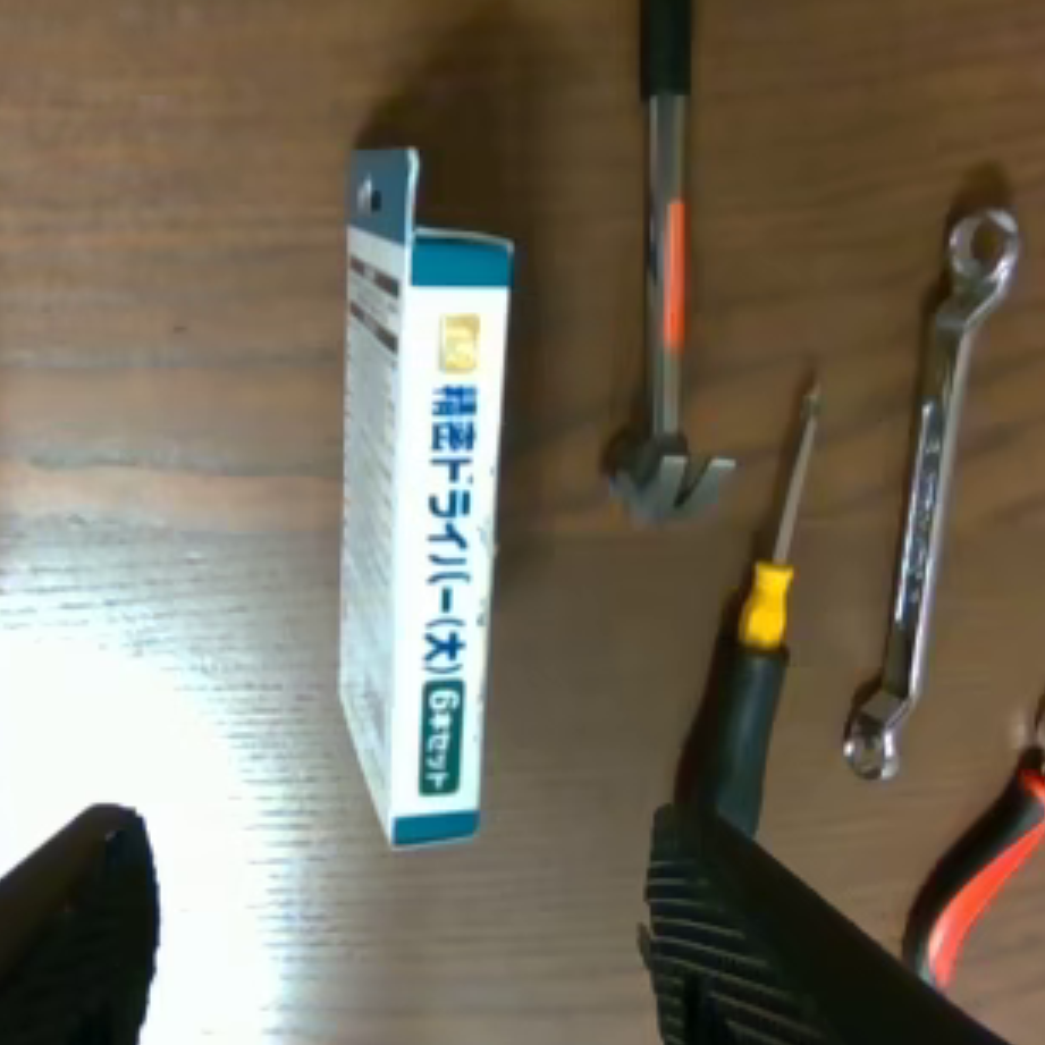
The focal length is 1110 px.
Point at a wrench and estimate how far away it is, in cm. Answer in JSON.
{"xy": [985, 239], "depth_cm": 29.5}
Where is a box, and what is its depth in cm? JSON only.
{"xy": [427, 274], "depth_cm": 21.2}
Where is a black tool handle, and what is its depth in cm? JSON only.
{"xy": [658, 59], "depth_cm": 26.8}
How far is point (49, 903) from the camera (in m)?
0.072
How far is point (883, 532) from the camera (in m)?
0.317
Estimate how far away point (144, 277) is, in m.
0.286
